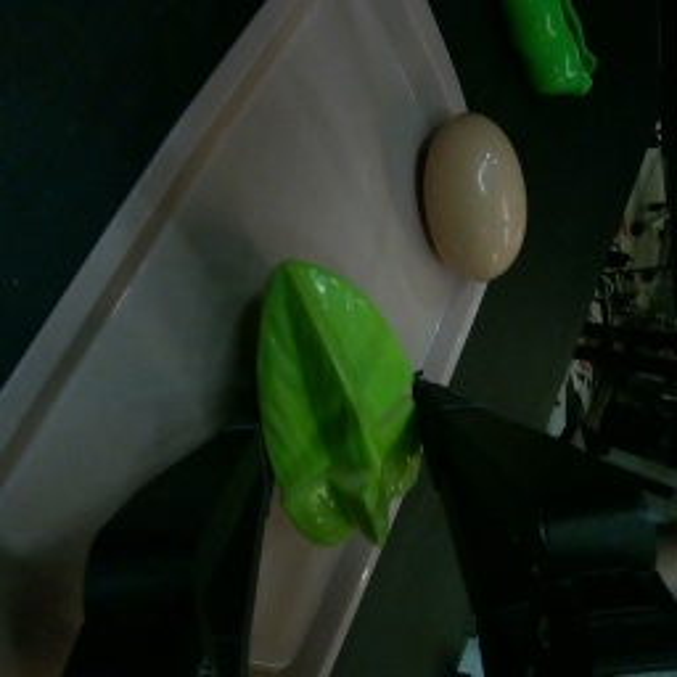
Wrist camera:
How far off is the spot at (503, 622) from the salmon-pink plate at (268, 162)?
~124 mm
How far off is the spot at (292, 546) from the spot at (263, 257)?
~88 mm
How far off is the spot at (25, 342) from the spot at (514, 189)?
~175 mm
